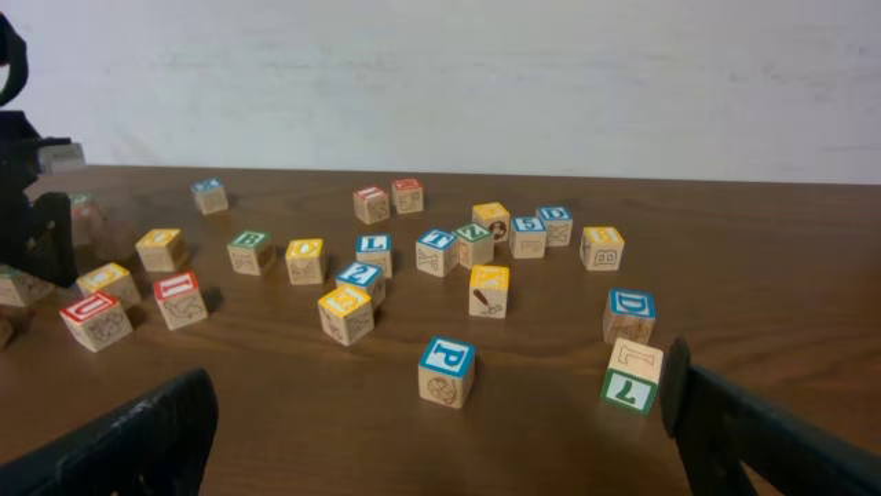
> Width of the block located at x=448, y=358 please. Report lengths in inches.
Looks like 1.4 inches.
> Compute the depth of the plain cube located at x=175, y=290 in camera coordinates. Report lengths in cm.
35.0 centimeters from the camera.
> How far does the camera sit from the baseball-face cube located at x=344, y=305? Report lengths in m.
Close to 0.332 meters.
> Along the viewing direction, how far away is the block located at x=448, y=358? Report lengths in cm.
Estimated at 28.5 centimeters.
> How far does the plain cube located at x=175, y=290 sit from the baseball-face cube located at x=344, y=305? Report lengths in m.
Just about 0.139 meters.
